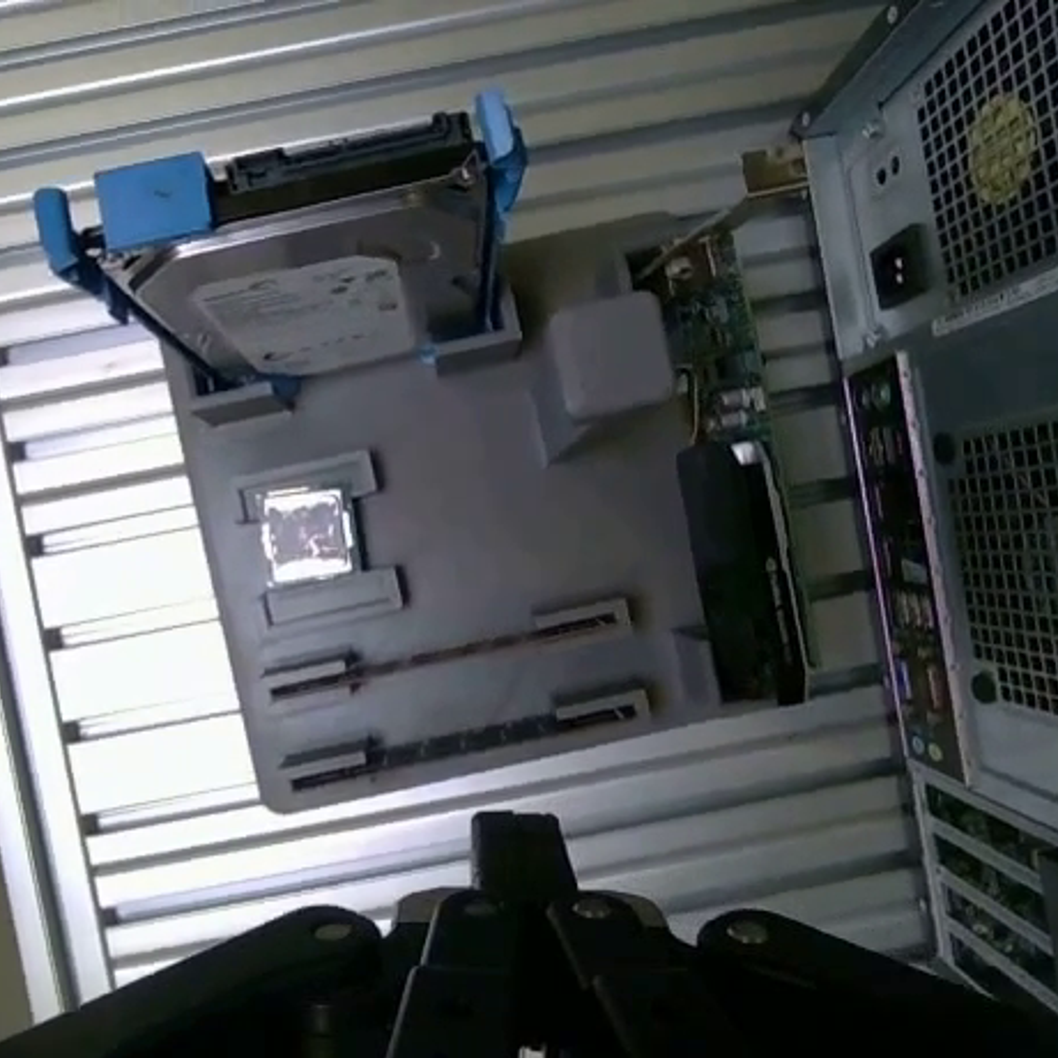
(1) If a cord tied at the lens exactly reached the ram, would it be too short for the blue bracket?
Solution: no
(2) From the camera's view, would pushing the silver hard drive on its left side make it slide toward the ram?
Solution: yes
(3) If you average the pixel positions of the card at column 739, row 566 and the ram, is the result to the right or left of the card at column 739, row 566?
Solution: left
(4) In a copy of this image mirrored left-to-right, is the silver hard drive to the left or right of the card at column 739, row 566?
Solution: right
(5) Of two statements, 'the blue bracket is left of the centre' and 'the blue bracket is right of the centre', which is true, the second or the first?
Solution: the first
(6) Which way should the blue bracket slide to get farther from the centre of the photo, left or right?
Solution: left
